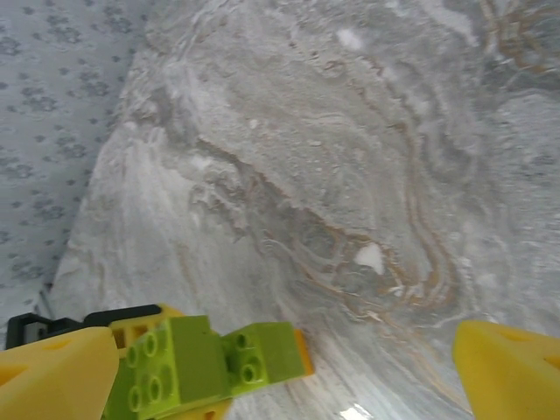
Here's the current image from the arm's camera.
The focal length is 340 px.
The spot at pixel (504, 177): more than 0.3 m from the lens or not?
No.
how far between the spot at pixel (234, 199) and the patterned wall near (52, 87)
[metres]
0.416 m.
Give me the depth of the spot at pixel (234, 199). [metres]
0.328 m.
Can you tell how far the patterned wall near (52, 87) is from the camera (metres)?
0.531 m.
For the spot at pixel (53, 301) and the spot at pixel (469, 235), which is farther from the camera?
The spot at pixel (53, 301).
